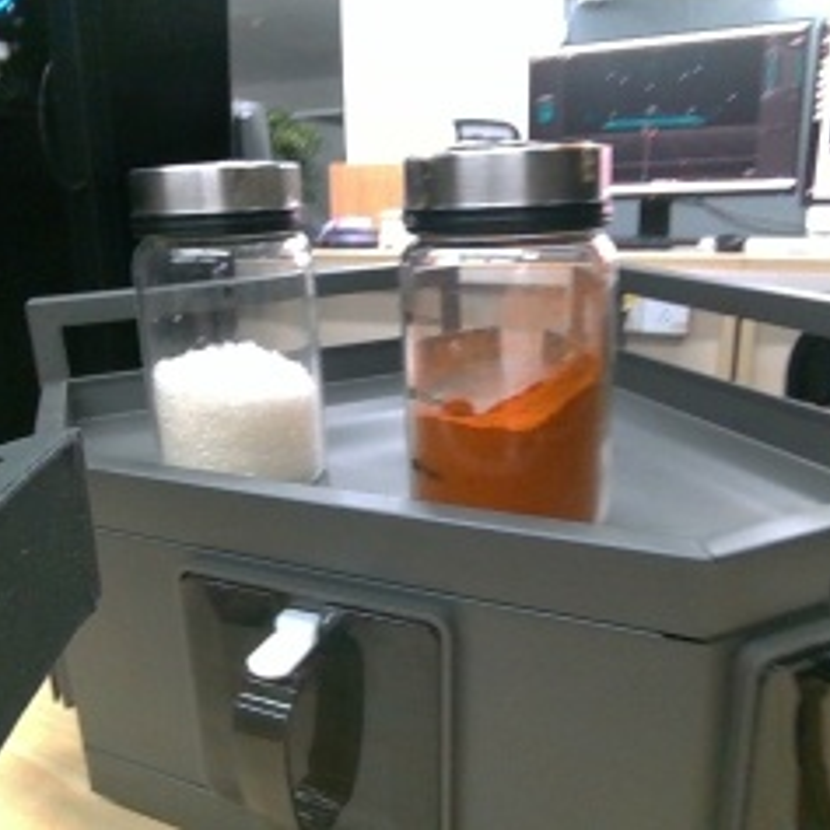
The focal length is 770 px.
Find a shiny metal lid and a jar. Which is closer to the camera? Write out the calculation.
Shiny metal lid: at (232, 187), depth ≈ 24.6 cm
Jar: at (513, 257), depth ≈ 20.3 cm
Depths: 20.3 < 24.6
Closer to the camera: jar
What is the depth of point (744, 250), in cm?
156.2
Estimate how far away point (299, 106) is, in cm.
396.6
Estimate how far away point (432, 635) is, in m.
0.185
